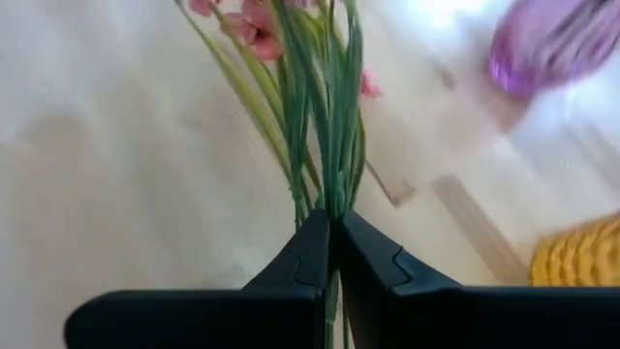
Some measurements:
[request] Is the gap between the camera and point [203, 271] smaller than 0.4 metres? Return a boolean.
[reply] True
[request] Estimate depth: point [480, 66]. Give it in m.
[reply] 0.211 metres
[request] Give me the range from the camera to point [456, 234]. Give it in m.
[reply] 0.171 metres
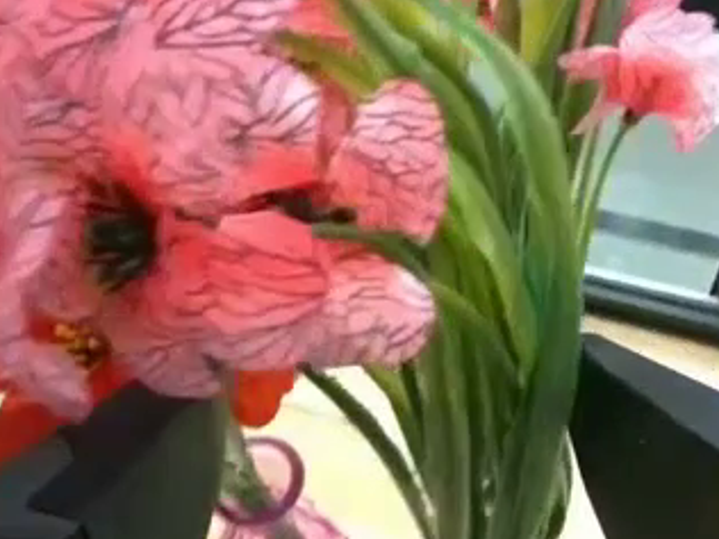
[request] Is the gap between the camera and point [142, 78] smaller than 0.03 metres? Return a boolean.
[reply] False
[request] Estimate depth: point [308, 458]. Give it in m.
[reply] 0.410 metres
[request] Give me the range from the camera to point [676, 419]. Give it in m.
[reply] 0.078 metres
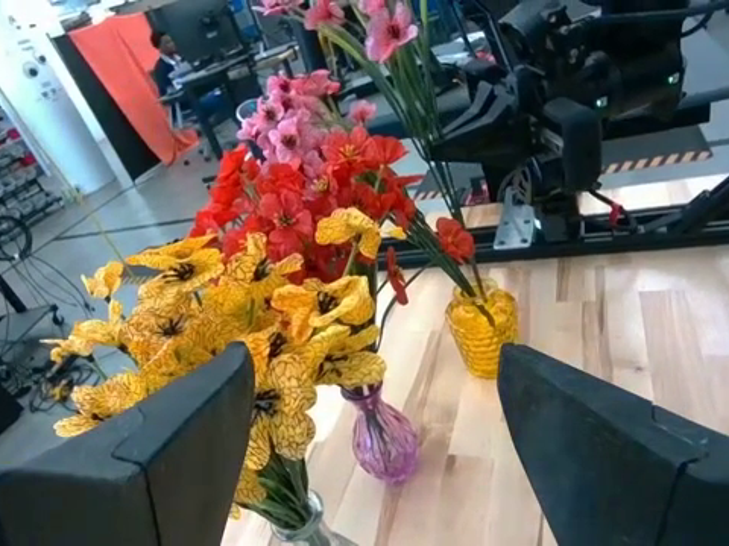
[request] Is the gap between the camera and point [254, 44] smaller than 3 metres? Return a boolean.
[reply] False
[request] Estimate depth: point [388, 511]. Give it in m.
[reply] 0.435 metres
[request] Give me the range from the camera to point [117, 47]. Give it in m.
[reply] 4.841 metres
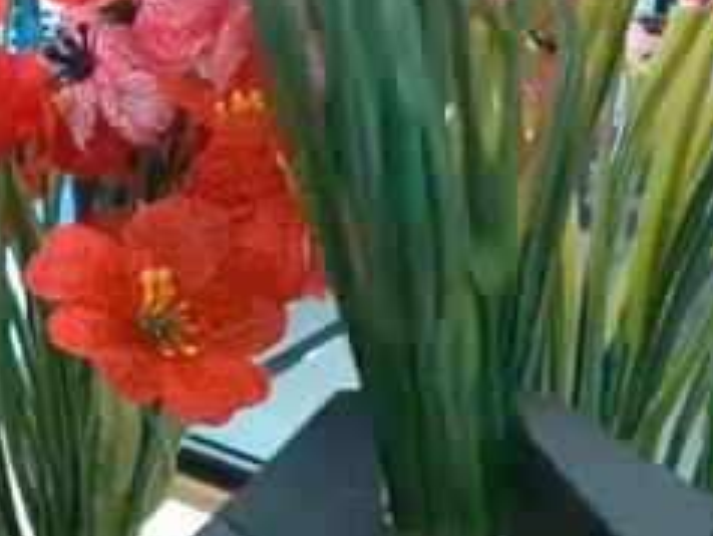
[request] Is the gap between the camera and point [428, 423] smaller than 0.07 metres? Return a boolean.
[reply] False
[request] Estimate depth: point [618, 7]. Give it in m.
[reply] 0.128 metres
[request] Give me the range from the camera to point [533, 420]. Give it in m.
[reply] 0.095 metres
